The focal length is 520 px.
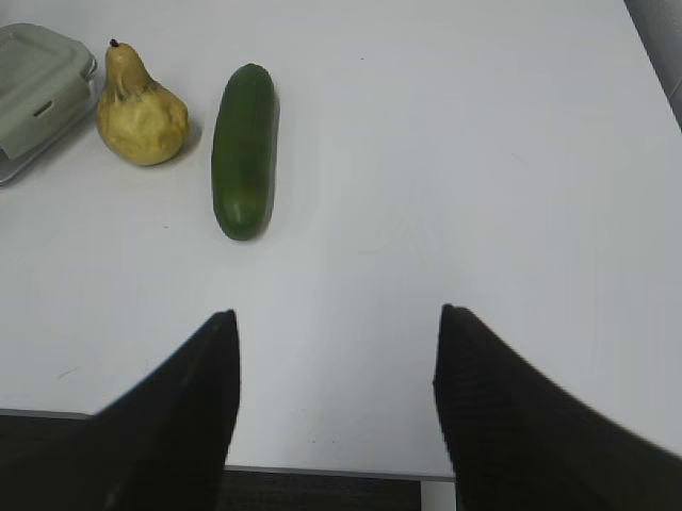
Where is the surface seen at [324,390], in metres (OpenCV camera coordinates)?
(-0.012, 0.096, 0.326)

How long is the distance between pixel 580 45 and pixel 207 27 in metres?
0.378

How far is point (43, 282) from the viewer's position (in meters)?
0.369

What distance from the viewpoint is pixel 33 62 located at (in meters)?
0.415

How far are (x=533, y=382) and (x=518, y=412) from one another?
0.40 inches

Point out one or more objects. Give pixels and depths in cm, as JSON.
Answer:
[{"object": "cucumber", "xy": [244, 150], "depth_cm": 38.9}, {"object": "pear", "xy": [139, 113], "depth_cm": 38.6}, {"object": "lunch box", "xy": [37, 91], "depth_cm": 39.8}]

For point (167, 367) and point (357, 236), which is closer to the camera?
point (167, 367)

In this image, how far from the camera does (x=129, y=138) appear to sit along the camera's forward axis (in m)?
0.389

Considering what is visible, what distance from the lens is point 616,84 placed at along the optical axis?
0.494 metres

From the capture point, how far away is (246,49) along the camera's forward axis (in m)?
0.521

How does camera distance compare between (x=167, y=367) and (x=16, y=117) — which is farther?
(x=16, y=117)

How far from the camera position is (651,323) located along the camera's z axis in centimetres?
35.4

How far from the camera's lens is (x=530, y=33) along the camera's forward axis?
539 mm

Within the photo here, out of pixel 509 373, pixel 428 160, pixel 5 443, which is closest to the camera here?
pixel 509 373

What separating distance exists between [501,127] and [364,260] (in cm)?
18.5

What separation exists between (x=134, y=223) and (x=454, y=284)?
24.3cm

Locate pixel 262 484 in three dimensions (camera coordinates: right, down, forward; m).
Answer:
(-0.046, 0.143, 0.301)

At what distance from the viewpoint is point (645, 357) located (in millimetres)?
340
